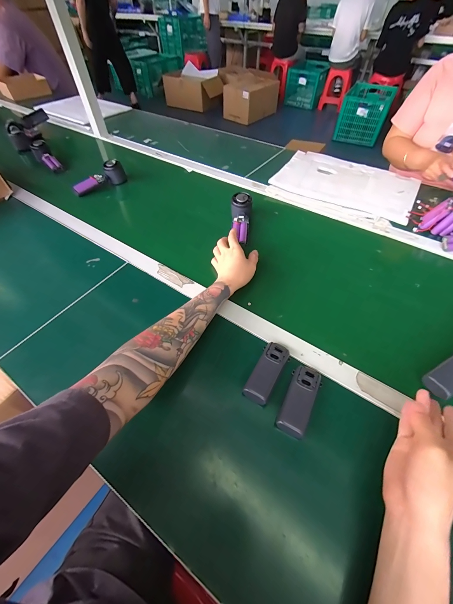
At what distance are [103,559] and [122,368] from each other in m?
0.331

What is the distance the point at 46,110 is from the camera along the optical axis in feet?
3.469

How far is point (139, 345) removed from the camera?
351 mm

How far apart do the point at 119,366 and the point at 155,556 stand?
35.2 cm

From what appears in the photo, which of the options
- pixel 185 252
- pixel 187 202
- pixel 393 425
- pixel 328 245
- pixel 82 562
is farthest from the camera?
pixel 185 252

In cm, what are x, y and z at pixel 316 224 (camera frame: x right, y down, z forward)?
(23.7, -20.4, 67.2)

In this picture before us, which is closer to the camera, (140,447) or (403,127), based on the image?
(140,447)

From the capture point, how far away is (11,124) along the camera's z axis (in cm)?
99.9

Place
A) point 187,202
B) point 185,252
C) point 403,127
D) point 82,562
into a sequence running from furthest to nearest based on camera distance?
1. point 185,252
2. point 187,202
3. point 403,127
4. point 82,562

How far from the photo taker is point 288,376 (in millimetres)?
416

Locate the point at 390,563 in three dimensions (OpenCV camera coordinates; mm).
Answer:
(161, 257, 250)

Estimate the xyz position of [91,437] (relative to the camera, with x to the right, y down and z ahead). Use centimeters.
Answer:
(-13.2, 13.2, 24.8)

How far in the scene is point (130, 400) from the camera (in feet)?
1.024

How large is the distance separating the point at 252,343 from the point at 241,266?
0.153m

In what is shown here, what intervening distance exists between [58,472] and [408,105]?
1.332m

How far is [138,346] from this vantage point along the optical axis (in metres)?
0.349

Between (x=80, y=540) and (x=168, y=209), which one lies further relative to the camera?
(x=168, y=209)

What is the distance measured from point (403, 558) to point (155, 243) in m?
1.600

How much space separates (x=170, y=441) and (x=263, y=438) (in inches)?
6.91

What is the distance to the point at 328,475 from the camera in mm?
340

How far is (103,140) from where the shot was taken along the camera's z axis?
3.369ft

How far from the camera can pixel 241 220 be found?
641 mm

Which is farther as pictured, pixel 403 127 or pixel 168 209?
pixel 168 209
